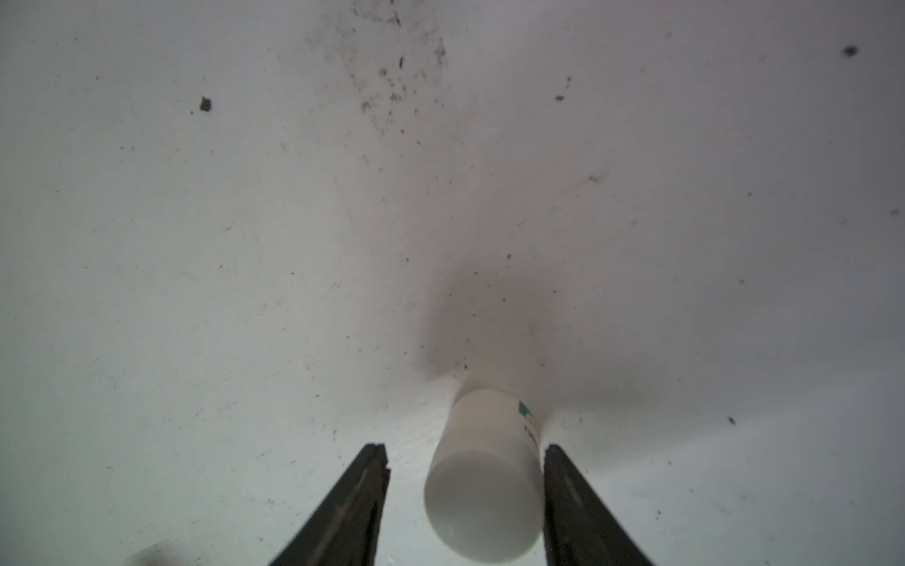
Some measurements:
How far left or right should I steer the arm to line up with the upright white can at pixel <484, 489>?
The horizontal offset in the image from the tool tip to the upright white can at pixel <484, 489> is 0.3 inches to the right.
